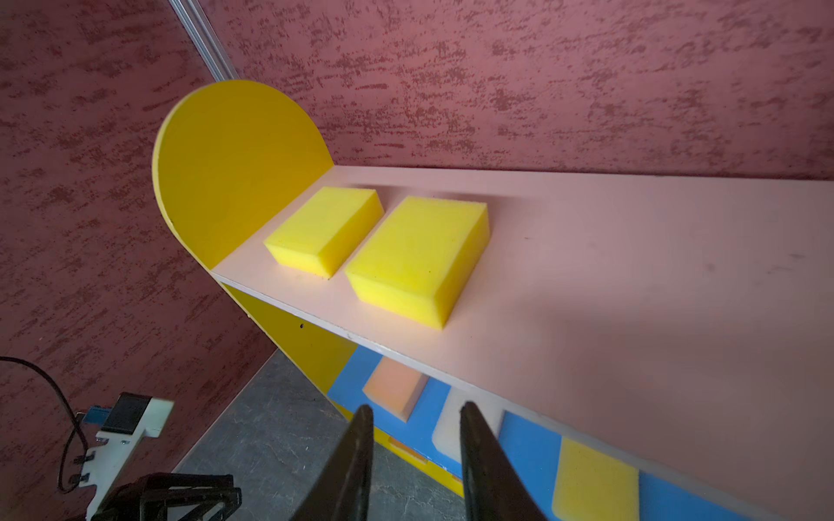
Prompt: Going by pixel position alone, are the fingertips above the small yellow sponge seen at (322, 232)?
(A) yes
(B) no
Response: B

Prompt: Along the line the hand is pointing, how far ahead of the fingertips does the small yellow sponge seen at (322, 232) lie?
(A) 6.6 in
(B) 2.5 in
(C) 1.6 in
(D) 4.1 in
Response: A

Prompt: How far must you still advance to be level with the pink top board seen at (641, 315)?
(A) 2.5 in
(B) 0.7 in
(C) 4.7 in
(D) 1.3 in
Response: A

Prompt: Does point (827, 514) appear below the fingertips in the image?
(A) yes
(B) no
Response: A

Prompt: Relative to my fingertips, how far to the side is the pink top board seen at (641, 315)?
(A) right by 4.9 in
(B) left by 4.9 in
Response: A

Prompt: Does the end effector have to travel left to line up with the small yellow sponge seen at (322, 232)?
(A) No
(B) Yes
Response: B

